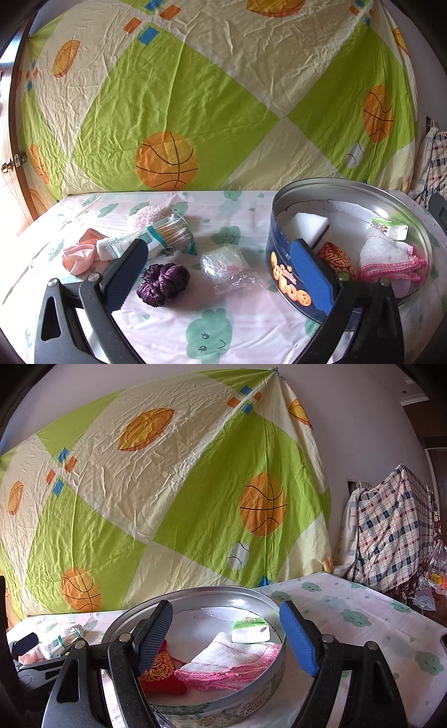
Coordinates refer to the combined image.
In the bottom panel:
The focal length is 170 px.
Input: Is the separation between the point at <213, 575> and the camera under 20cm?
A: No
B: Yes
Output: A
Input: 70cm — is the point at <169, 444> closer than that to the camera?
A: Yes
B: No
Output: A
Input: farther from camera: the point at <343, 457> than the point at <142, 575>?
A: Yes
B: No
Output: A
Input: Judging from the image, how far is the point at <343, 457> from the point at <169, 444>?
A: 207.4cm
B: 379.8cm
C: 61.8cm
D: 113.3cm
Output: C
